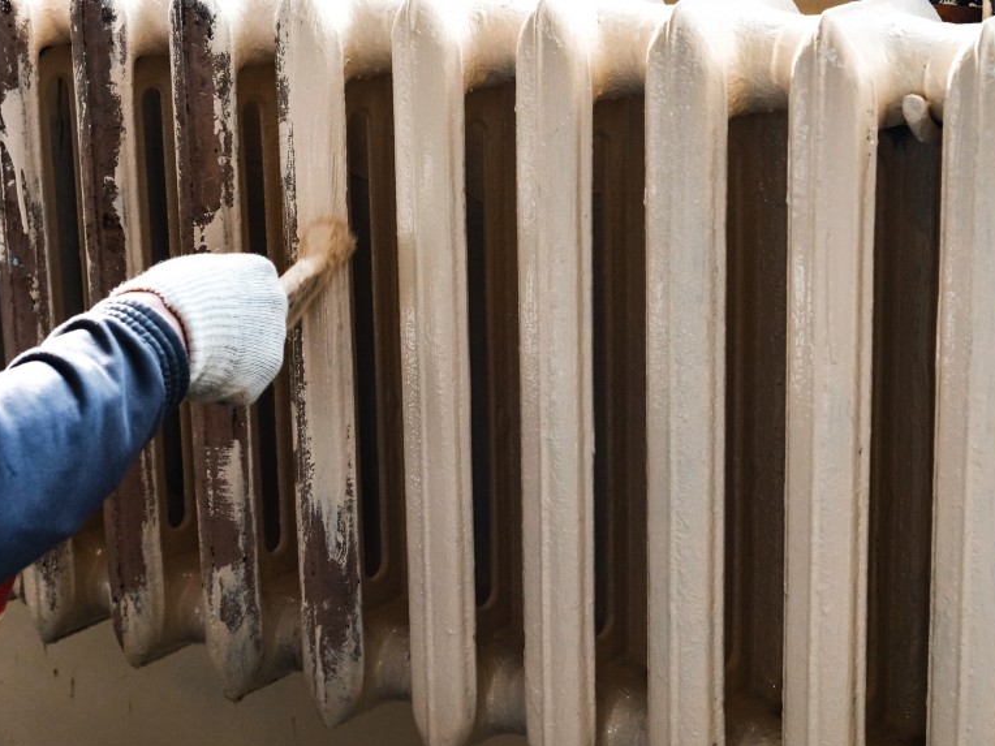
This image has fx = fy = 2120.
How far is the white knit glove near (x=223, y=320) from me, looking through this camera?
142.9 cm
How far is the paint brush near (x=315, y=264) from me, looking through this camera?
158.7 cm
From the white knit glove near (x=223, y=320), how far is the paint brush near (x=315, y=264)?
17.2 cm
